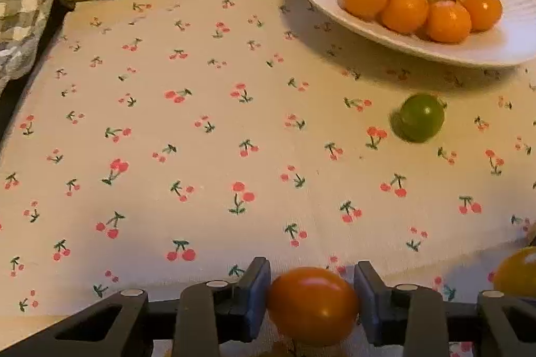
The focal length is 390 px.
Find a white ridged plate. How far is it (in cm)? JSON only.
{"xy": [520, 38], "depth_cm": 26.2}
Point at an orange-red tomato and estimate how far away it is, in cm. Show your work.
Position in the image: (312, 306)
Edges: (303, 343), (321, 268)
Size in pixels = sqrt((321 - 303)**2 + (343 - 268)**2) = 77 px
Actual size ~ 2.8 cm
Depth = focal length * actual size / size in pixels = 390 * 2.8 / 77 = 14.2 cm
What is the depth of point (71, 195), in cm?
19.3
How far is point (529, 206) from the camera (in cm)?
20.7
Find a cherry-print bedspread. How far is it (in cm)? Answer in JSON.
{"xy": [198, 128], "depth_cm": 22.7}
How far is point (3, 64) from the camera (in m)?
0.20
